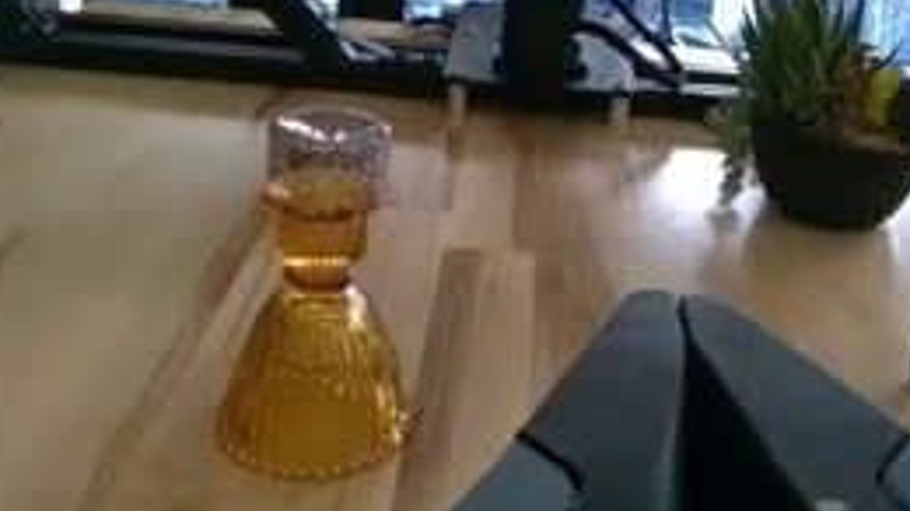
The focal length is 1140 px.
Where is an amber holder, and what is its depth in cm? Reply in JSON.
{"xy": [313, 351], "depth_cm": 38.5}
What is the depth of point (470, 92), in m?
0.760
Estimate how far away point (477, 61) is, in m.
0.775
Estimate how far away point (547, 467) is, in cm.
7.0
